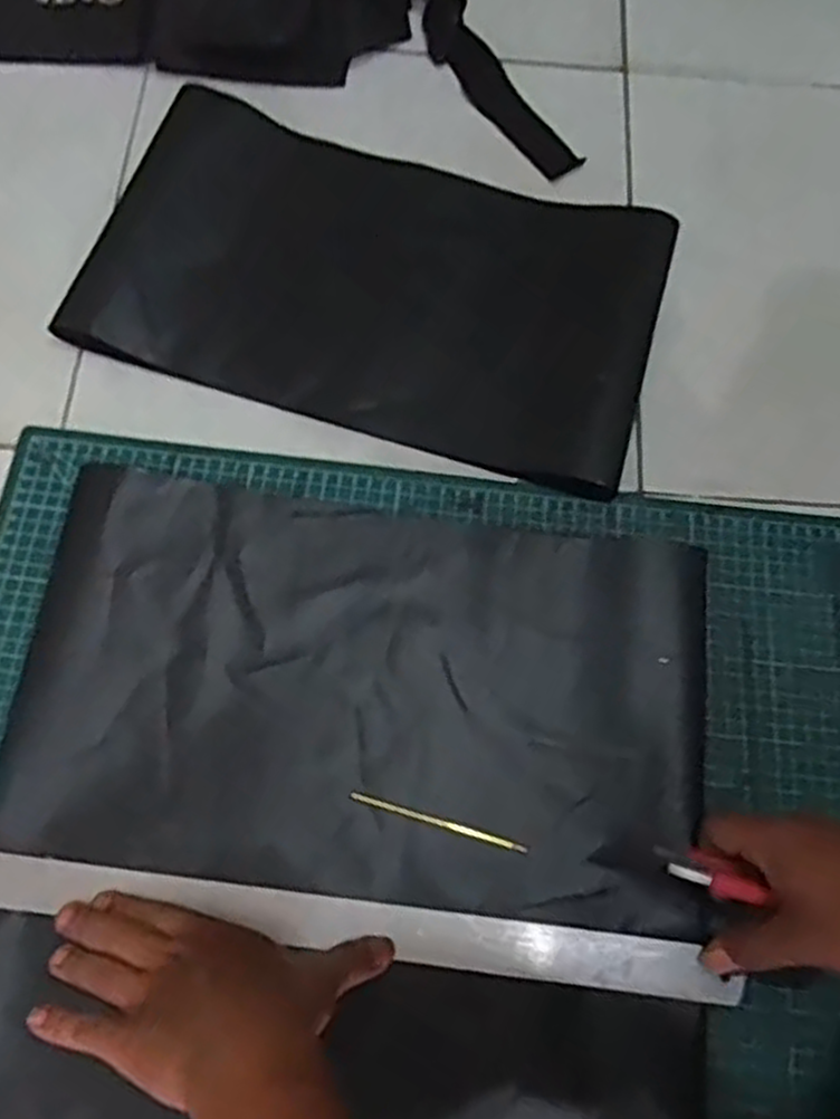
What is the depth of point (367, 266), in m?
0.615
